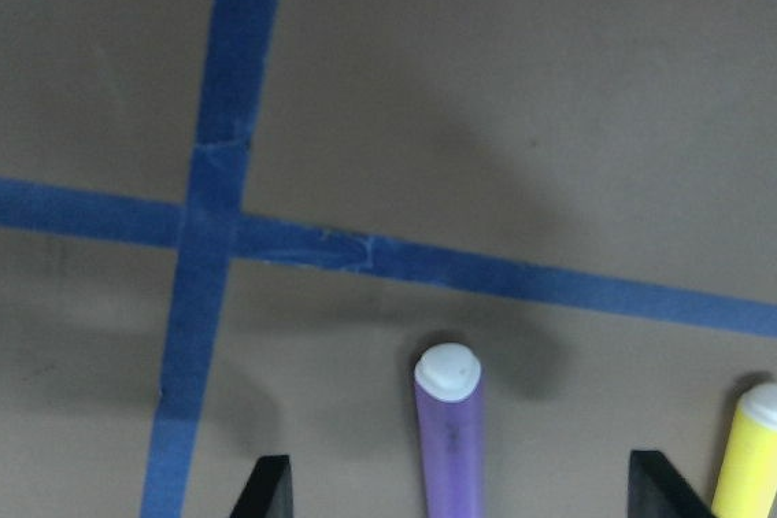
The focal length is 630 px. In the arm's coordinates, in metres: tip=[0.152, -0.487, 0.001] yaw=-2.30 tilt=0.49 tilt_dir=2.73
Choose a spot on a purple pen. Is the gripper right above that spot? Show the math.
Purple pen: at (454, 463)
Where the gripper would land: (449, 447)
Error right in the image ≈ 0.000 m
Error up in the image ≈ -0.006 m
Image right, in the arm's axes = (cos(yaw), sin(yaw)) = (cos(-2.30), sin(-2.30)) = (-0.666, -0.746)
Image up, in the arm's axes = (-sin(yaw), cos(yaw)) = (0.746, -0.666)
Move = error right × image right + error up × image up = 0.000 × (-0.666, -0.746) + (-0.006) × (0.746, -0.666) = (-0.004, 0.004) m
New position = tip + move = (0.152, -0.487) + (-0.004, 0.004) = (0.148, -0.483) m
Distance to move = √((-0.004)² + 0.004²) = 0.006 m
Lined up (within 0.02 m)? 0.006 < 0.02, so yes
